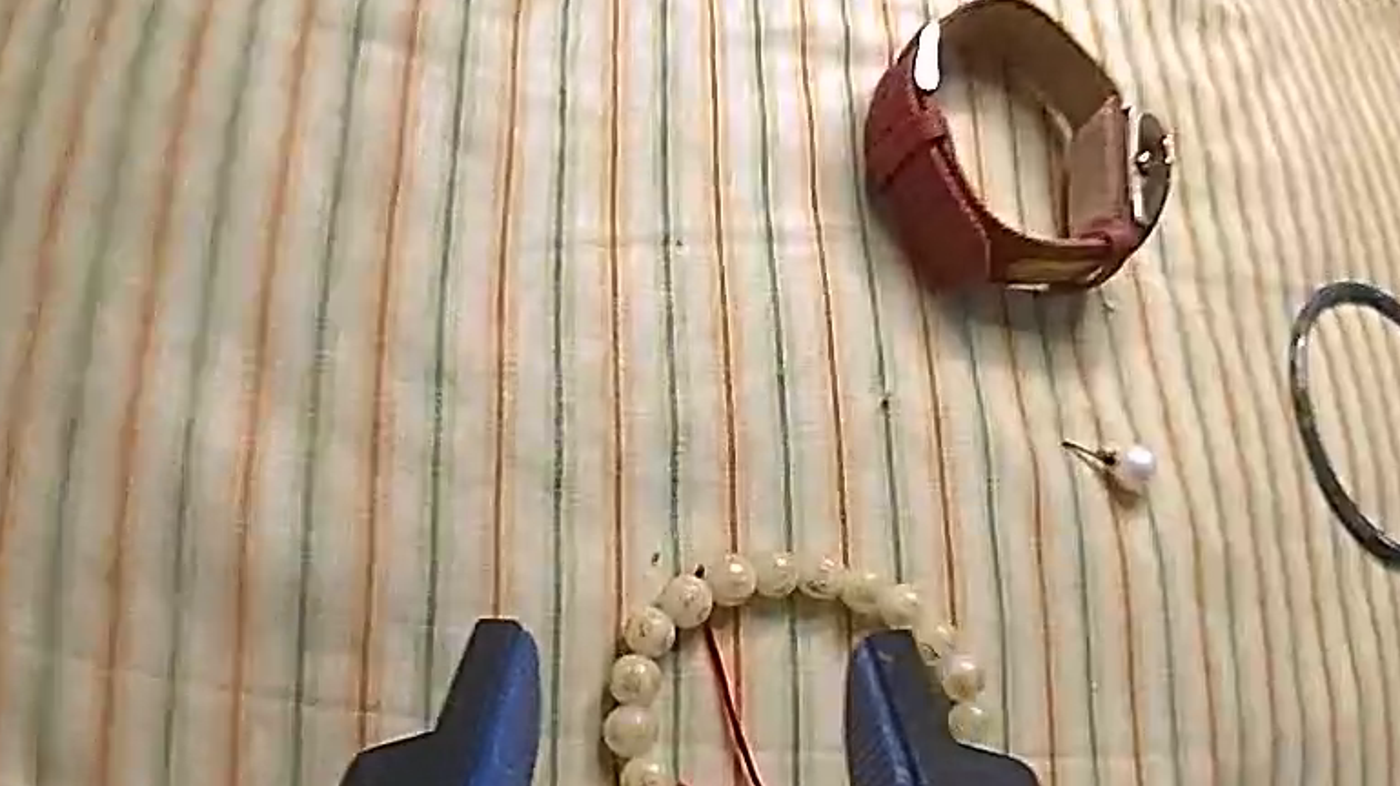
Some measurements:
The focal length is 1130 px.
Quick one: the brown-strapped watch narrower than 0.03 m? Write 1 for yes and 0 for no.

0

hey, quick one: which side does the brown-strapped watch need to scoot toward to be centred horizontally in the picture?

Left.

